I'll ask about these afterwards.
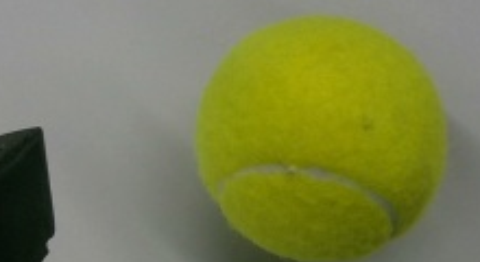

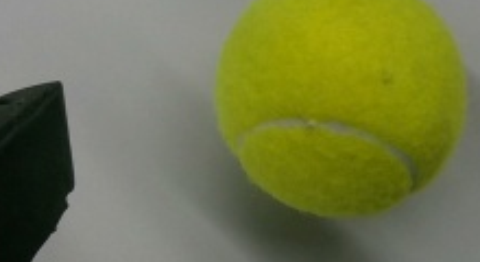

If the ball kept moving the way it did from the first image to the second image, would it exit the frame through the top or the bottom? the top
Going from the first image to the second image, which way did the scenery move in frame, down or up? up
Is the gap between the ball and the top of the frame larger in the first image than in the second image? yes
